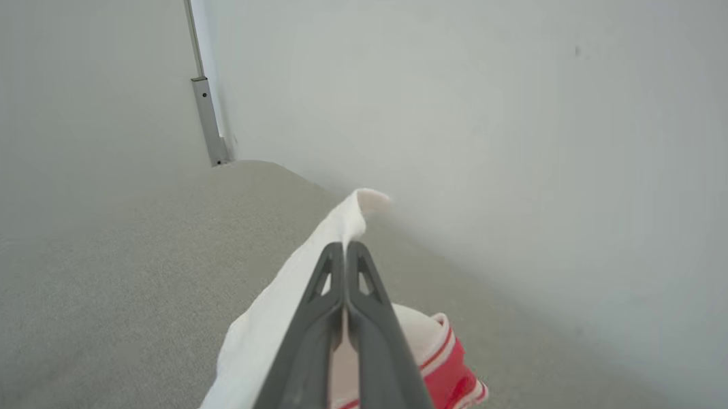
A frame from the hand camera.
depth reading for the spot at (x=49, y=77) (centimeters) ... 67
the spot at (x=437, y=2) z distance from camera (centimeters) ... 44
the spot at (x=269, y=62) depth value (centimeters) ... 78
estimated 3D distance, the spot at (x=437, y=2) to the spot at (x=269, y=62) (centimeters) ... 46
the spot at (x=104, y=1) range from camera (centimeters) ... 69
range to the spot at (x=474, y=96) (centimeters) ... 45
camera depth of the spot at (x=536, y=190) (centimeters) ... 43
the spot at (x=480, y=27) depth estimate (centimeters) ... 41
